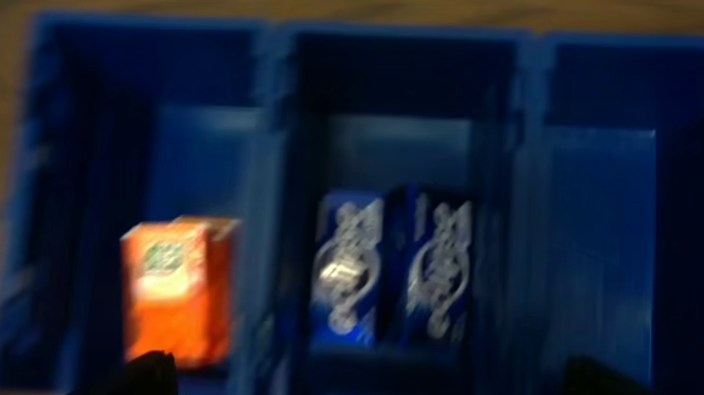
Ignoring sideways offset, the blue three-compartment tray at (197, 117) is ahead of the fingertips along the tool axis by 16.1 centimeters.
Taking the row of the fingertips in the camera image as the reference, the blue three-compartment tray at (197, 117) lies above it.
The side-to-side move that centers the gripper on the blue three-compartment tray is 10.3 centimeters to the left.
